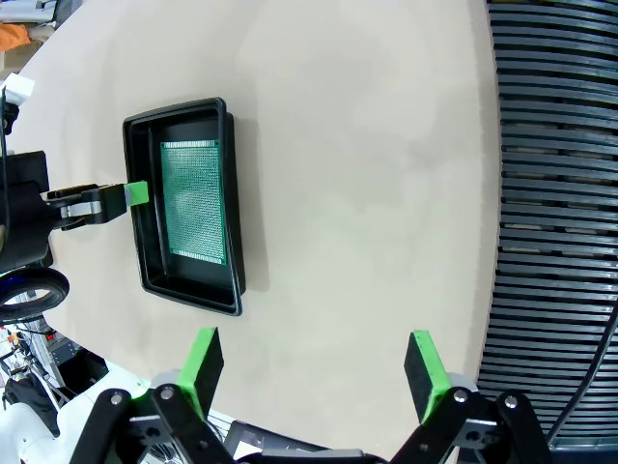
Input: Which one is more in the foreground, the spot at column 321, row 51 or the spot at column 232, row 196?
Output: The spot at column 321, row 51.
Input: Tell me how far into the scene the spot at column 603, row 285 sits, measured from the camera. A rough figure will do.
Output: 17 cm.
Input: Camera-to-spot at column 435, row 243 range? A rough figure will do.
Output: 24 cm.
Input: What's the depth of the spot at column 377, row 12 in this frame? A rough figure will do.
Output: 21 cm.
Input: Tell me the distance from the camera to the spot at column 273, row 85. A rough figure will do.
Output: 26 cm.
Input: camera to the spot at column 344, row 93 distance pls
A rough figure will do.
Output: 24 cm.
